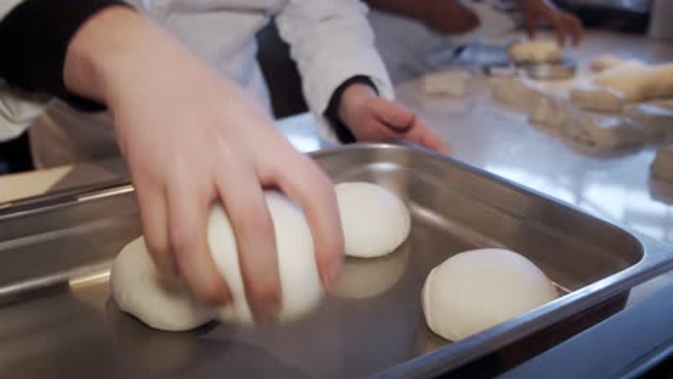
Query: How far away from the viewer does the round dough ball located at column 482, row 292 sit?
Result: ~709 mm
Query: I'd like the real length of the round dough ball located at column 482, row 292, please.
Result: ~95 mm
